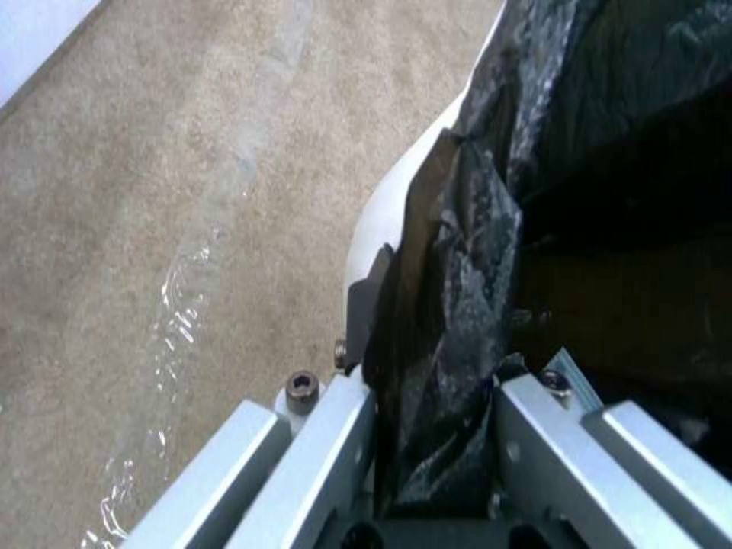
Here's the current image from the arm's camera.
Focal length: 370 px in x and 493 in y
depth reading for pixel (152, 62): 49.3 cm
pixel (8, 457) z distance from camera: 28.9 cm
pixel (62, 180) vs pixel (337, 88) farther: Pixel (337, 88)
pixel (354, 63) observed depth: 66.9 cm
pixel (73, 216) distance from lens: 37.8 cm
